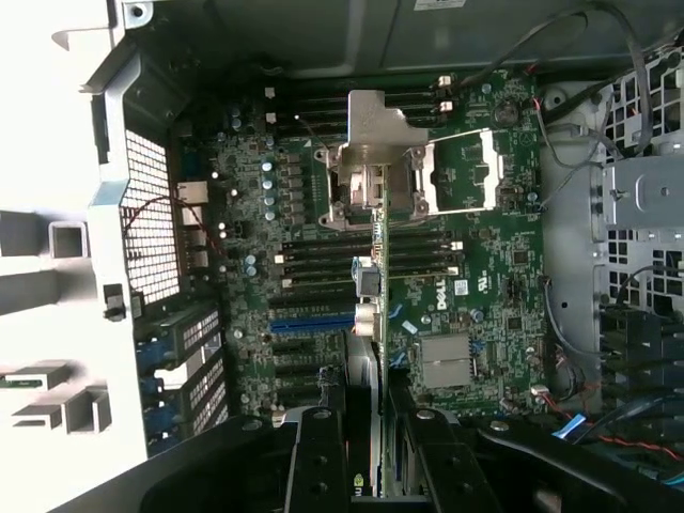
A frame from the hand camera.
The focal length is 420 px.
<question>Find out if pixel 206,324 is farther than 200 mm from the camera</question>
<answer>Yes</answer>
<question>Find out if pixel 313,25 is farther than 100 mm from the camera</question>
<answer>Yes</answer>
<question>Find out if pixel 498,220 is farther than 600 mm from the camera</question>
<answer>No</answer>
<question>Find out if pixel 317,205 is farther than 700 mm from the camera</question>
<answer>No</answer>
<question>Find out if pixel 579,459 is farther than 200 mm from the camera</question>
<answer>No</answer>
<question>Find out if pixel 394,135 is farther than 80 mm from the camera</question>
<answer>Yes</answer>
